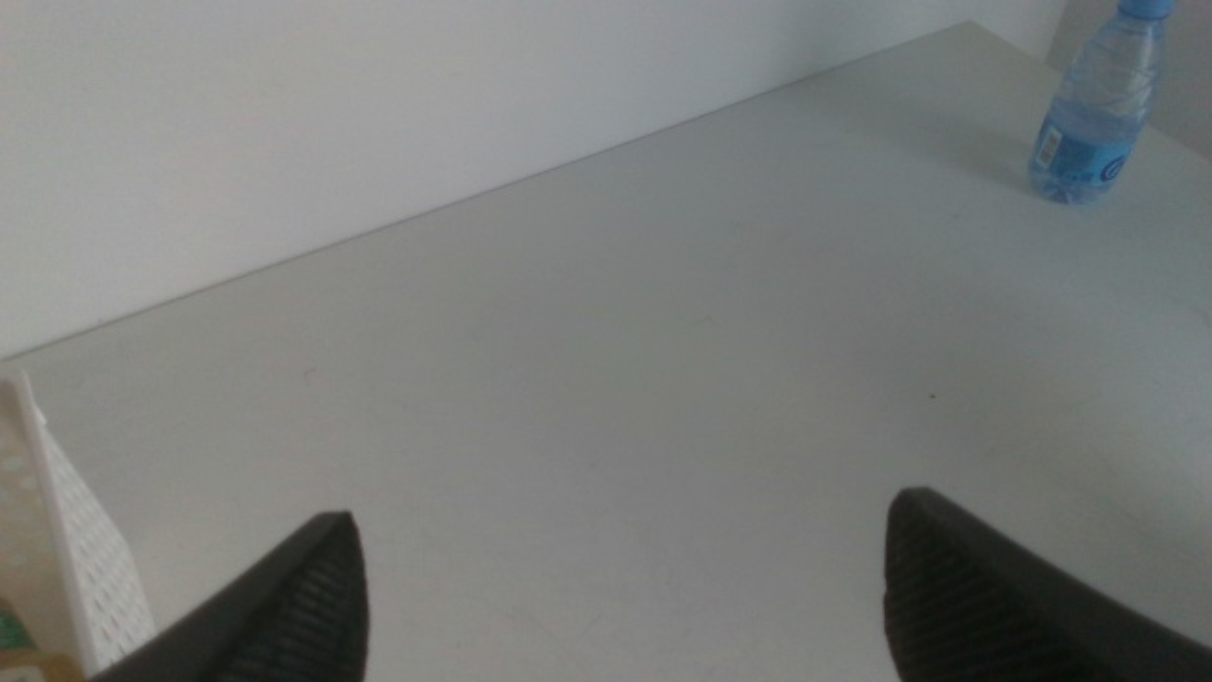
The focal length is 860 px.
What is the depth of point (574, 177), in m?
0.722
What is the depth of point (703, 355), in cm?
58.3
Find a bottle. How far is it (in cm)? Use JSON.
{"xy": [1101, 107], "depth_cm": 60.9}
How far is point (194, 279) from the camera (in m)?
0.641
